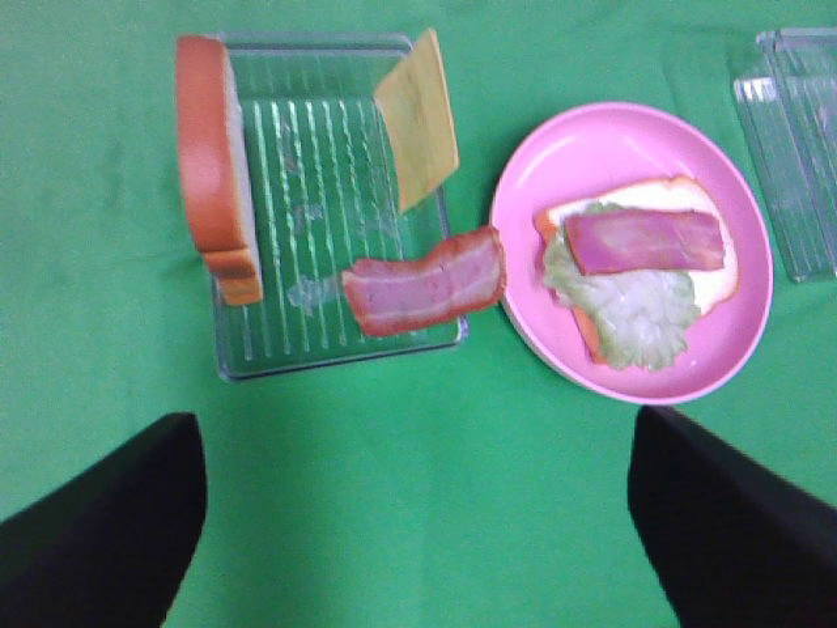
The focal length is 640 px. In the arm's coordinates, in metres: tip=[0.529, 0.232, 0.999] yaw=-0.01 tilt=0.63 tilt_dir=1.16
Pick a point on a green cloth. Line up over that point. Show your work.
Green cloth: at (440, 489)
Going straight down, the gripper lands at: (278, 434)
Offset right in the picture ~ 0.096 m
Offset up in the picture ~ -0.031 m
Picture right, in the arm's axes = (cos(yaw), sin(yaw)) = (cos(-0.01), sin(-0.01)) = (1.000, -0.010)
Picture up, in the arm's axes = (-sin(yaw), cos(yaw)) = (0.010, 1.000)
Move = offset right * picture right + offset up * picture up = 0.096 * (1.000, -0.010) + (-0.031) * (0.010, 1.000) = (0.096, -0.032) m
Goal = tip + move = (0.529, 0.232) + (0.096, -0.032) = (0.625, 0.200) m
Distance to move = sqrt(0.096**2 + (-0.032)**2) = 0.101 m
Already lined up (within 0.02 m)? 0.101 >= 0.02, so no
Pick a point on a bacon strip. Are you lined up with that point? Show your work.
Bacon strip: at (396, 297)
Going straight down, the gripper lands at: (278, 434)
Offset right in the picture ~ 0.063 m
Offset up in the picture ~ 0.081 m
Picture right, in the arm's axes = (cos(yaw), sin(yaw)) = (cos(-0.01), sin(-0.01)) = (1.000, -0.010)
Picture up, in the arm's axes = (-sin(yaw), cos(yaw)) = (0.010, 1.000)
Move = offset right * picture right + offset up * picture up = 0.063 * (1.000, -0.010) + 0.081 * (0.010, 1.000) = (0.064, 0.080) m
Goal = tip + move = (0.529, 0.232) + (0.064, 0.080) = (0.593, 0.312) m
Distance to move = sqrt(0.064**2 + 0.080**2) = 0.102 m
Lined up (within 0.02 m)? 0.102 >= 0.02, so no
